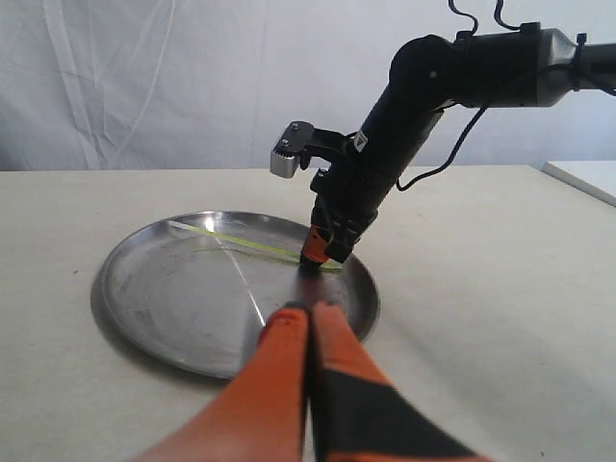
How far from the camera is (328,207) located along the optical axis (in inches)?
18.39

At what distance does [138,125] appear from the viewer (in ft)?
2.554

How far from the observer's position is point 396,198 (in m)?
0.743

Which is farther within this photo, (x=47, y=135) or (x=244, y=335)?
(x=47, y=135)

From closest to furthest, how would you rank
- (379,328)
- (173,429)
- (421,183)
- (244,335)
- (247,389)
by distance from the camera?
(247,389) < (173,429) < (244,335) < (379,328) < (421,183)

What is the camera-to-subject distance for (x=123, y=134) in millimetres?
776

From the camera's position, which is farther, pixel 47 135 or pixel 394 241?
pixel 47 135

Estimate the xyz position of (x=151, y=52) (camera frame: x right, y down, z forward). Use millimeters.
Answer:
(-239, -243, 737)

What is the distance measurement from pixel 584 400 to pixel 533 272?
0.704 feet

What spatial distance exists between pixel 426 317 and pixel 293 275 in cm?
14.4

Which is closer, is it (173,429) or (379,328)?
(173,429)

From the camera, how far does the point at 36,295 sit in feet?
1.359

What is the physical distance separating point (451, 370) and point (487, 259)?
23.6 centimetres

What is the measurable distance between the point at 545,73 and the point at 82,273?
1.399 ft

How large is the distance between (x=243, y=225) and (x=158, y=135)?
32.0 cm

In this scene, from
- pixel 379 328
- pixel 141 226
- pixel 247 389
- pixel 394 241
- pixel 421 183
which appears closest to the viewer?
pixel 247 389

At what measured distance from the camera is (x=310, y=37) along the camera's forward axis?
815 millimetres

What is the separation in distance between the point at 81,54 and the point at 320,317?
72.9cm

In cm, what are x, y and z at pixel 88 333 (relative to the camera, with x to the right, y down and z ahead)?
(-17.6, 10.0, 38.5)

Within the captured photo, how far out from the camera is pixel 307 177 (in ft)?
2.480

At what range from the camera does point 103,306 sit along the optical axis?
1.361ft

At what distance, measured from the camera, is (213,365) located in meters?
0.377

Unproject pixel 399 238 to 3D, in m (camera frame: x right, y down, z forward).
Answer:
(0.124, 0.038, 0.627)
